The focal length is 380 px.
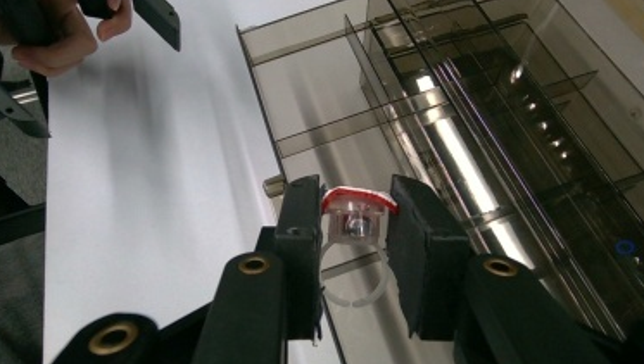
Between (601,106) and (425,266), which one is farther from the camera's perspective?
(601,106)

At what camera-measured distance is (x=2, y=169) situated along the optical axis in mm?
1037

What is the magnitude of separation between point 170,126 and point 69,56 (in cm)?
8.5

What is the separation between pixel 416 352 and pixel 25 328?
1.066 ft

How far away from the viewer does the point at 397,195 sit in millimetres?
93

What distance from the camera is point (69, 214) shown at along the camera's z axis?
0.272m

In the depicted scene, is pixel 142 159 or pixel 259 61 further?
pixel 142 159

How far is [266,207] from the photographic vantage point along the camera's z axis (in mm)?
269

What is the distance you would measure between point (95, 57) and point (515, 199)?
0.362m

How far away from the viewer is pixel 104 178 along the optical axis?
0.935 ft

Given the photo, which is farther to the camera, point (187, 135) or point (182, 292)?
point (187, 135)

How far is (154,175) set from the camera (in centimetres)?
28.5

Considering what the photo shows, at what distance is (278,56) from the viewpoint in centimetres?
23.7

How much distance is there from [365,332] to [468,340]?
17.2 cm

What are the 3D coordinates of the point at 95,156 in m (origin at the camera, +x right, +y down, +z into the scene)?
(-0.180, -0.021, 0.294)

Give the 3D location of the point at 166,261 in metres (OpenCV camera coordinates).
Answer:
(-0.106, 0.054, 0.255)

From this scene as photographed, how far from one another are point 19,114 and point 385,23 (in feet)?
0.684

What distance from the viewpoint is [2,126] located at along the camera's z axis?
1.102m

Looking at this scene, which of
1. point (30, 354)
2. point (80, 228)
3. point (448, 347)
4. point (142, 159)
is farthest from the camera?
point (30, 354)

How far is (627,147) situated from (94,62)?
16.55 inches

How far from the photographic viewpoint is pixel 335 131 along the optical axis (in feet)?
0.669

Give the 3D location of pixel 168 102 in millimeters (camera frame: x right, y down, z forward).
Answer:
(-130, -67, 315)

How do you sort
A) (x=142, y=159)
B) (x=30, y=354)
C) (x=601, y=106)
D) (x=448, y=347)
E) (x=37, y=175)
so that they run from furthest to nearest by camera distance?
(x=37, y=175)
(x=30, y=354)
(x=142, y=159)
(x=601, y=106)
(x=448, y=347)
